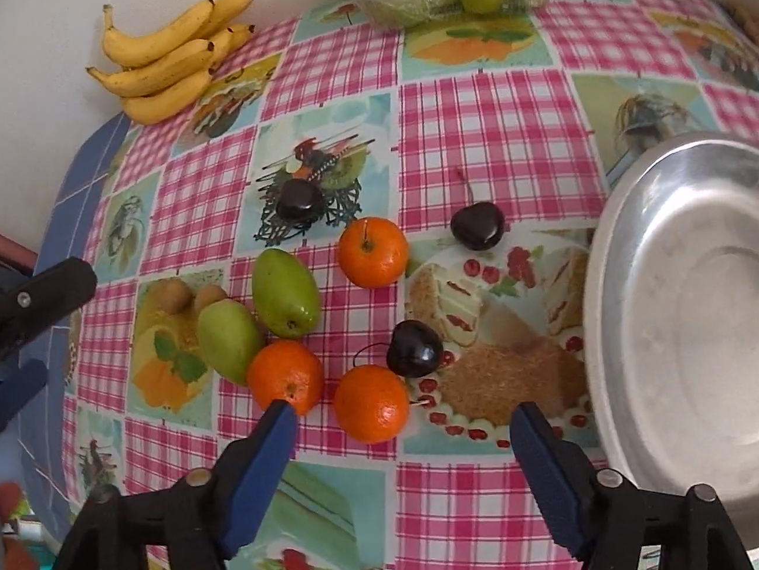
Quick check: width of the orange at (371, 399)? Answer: About 3.5 centimeters
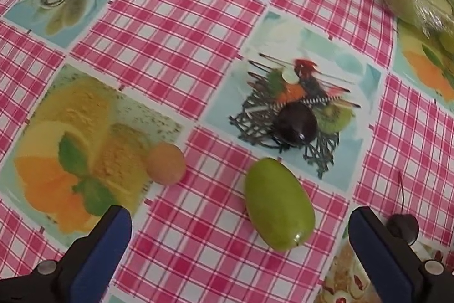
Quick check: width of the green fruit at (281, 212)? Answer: About 3.5 centimeters
